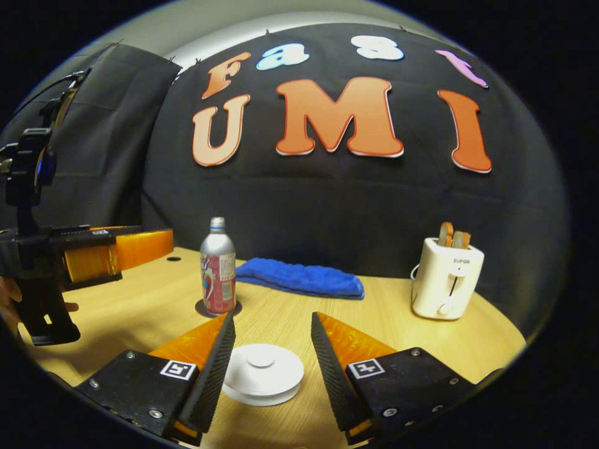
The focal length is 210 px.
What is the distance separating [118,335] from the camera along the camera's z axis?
0.547 ft

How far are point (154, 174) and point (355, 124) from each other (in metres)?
0.90

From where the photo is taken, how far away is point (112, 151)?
0.53m

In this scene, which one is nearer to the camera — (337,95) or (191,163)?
(337,95)

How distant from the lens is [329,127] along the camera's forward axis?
0.51m

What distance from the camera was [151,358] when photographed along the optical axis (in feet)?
0.17

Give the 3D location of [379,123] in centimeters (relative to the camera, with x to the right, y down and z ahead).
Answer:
(23.2, -31.4, 45.5)

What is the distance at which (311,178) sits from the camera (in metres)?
0.56

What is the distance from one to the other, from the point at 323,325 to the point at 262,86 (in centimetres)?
80.1

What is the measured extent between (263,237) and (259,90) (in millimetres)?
618

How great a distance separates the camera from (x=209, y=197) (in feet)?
2.21

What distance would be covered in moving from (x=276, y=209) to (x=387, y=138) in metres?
0.41

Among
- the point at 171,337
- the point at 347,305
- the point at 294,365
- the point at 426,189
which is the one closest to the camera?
the point at 294,365

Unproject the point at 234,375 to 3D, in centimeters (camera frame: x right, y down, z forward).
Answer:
(-5.2, 15.6, 12.3)

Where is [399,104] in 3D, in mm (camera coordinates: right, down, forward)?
(302, -382, 414)

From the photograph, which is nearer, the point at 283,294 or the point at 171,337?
the point at 171,337

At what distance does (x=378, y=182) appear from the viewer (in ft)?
1.64

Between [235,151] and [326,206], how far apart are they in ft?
1.24

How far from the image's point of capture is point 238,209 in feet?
2.13

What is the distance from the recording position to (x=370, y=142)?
18.83 inches

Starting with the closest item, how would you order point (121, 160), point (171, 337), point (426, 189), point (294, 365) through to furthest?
point (294, 365), point (171, 337), point (426, 189), point (121, 160)

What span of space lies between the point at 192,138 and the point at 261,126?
13.43 inches
